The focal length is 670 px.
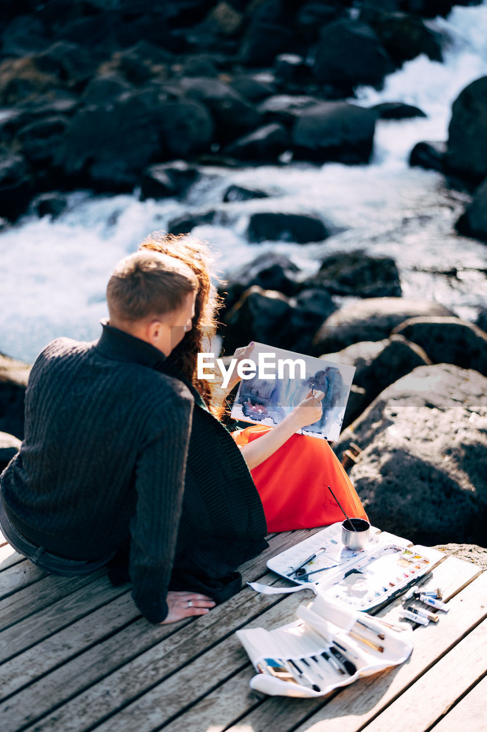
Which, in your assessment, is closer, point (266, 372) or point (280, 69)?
point (266, 372)

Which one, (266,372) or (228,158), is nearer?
(266,372)

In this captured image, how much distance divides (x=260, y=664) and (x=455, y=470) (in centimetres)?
200

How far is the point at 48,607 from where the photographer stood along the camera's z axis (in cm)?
241

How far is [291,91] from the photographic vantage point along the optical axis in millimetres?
17500

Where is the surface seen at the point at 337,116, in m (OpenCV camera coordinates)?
(1.94, -5.14, 13.76)

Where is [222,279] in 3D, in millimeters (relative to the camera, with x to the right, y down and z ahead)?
(-264, -1109, 8531)

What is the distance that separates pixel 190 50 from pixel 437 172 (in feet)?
41.0

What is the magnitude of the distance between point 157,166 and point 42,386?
36.6ft

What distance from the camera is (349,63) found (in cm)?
1792

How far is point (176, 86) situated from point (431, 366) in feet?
40.5

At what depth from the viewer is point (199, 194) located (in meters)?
12.0

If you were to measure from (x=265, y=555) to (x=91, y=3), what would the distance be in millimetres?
26185

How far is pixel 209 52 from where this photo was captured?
70.8 feet

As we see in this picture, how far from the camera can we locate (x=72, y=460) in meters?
2.06

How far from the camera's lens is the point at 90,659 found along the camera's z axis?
7.09 ft

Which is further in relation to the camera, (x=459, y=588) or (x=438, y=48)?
(x=438, y=48)

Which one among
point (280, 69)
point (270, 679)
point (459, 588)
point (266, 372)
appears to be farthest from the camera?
point (280, 69)

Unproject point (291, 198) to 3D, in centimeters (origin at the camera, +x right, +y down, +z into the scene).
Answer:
(84, -294, 1166)

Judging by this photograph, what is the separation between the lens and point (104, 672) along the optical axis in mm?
2105

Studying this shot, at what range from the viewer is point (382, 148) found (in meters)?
14.4

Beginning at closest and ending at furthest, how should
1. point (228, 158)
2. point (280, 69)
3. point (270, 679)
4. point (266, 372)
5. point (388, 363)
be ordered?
point (270, 679), point (266, 372), point (388, 363), point (228, 158), point (280, 69)

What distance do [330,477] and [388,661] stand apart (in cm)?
86
